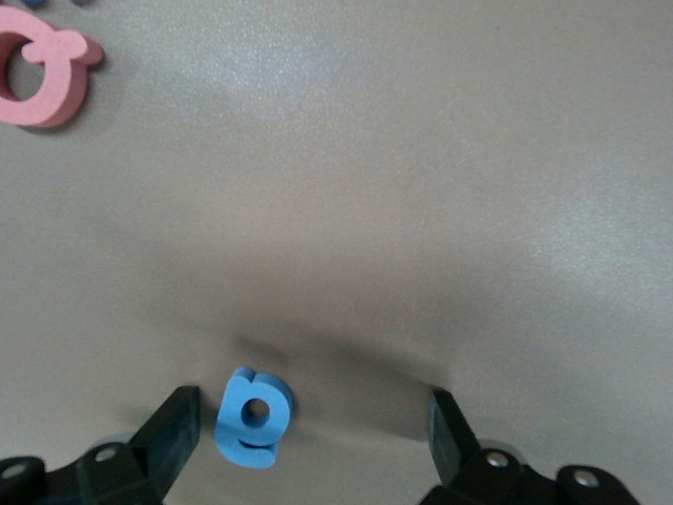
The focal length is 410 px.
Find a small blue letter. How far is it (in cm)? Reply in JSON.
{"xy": [246, 437], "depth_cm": 14.0}
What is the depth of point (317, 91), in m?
0.125
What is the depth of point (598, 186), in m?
0.131
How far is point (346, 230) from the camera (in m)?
0.133
